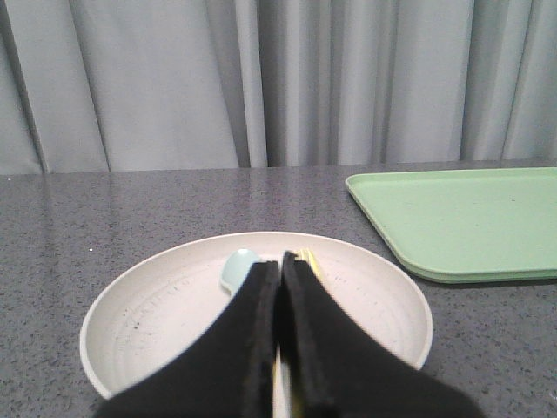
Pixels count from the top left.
Q: How far away from the viewer does the spot at pixel 525,182 sit? [inches] Tell me briefly.
A: 21.4 inches or so.
Q: For this image, determine the depth of the spot at pixel 408,197. [inches] Answer in a sentence.
A: I'd estimate 19.7 inches.
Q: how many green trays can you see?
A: There is one green tray.
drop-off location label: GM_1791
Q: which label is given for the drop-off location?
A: GM_1791
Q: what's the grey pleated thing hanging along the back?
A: a curtain
Q: depth from camera for the spot at pixel 238,358
[inches] Answer in a sentence.
A: The spot at pixel 238,358 sits about 2.7 inches away.
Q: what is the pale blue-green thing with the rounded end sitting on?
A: It's on the cream-white plate.
Q: how far away is the cream-white plate located at 148,304 from the spot at pixel 432,353
[inches] Answer in a sentence.
A: I'd say 7.2 inches.
